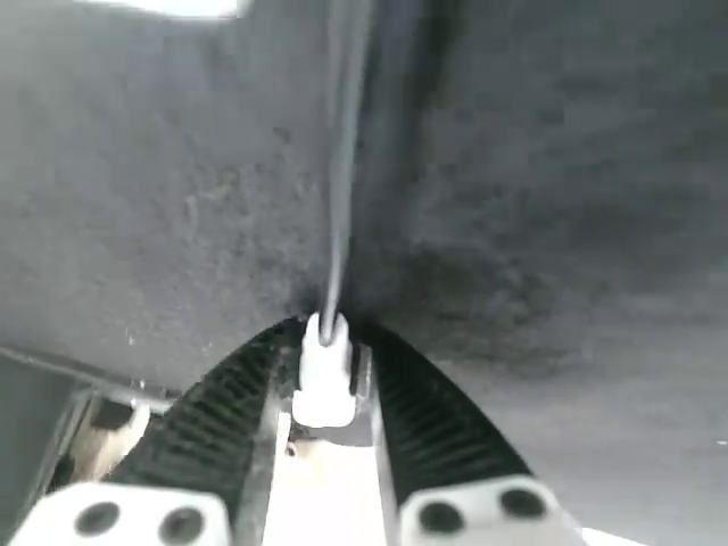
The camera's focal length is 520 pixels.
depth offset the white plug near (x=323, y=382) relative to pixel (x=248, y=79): 0.053 m.
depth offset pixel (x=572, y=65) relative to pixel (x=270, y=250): -0.048 m.
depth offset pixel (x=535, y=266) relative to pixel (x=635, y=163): 0.024 m.
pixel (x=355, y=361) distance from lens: 0.126 m.
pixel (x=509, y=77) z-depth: 0.060 m.
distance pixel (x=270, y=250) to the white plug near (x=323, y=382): 0.035 m.
